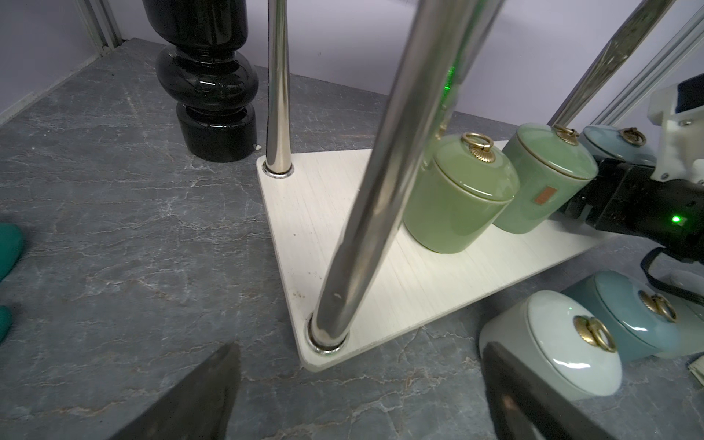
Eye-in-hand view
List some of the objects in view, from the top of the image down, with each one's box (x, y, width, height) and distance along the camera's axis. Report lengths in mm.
1. black glossy vase: [143, 0, 115, 162]; 262 mm
2. green ceramic jar: [403, 133, 117, 120]; 181 mm
3. teal green object: [562, 271, 117, 91]; 217 mm
4. white ceramic jar: [479, 290, 143, 111]; 183 mm

